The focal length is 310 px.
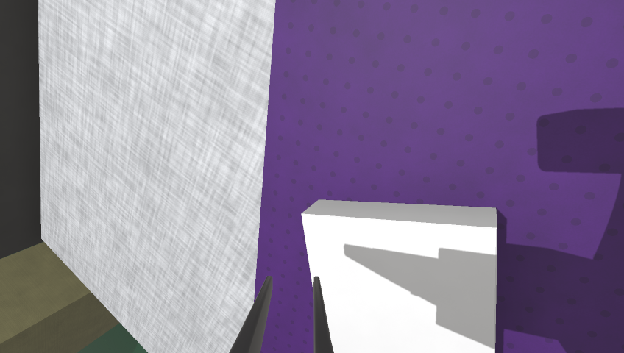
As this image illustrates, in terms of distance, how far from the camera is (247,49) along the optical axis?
271 mm

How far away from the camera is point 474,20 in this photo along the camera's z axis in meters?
0.191

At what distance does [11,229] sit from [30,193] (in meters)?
0.080

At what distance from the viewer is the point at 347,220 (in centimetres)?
23.5

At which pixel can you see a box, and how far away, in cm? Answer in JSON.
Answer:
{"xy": [405, 275], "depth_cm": 22.6}

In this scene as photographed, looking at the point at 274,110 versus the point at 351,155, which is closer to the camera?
the point at 351,155

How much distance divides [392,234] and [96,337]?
1.845m

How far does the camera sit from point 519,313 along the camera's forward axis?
0.754 feet

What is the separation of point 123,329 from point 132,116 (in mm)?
2543

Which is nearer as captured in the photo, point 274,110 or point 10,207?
point 274,110

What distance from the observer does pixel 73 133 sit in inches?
17.42

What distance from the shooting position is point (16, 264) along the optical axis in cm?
121.4

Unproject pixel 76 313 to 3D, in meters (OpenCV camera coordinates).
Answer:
(-0.945, 0.550, 1.257)

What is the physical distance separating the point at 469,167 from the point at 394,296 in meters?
0.109

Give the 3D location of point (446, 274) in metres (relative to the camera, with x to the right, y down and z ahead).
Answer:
(0.090, 0.066, 0.211)

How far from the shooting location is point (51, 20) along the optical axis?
0.389 meters

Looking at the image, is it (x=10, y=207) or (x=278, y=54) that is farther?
(x=10, y=207)

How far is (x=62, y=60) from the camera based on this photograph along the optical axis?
0.403m
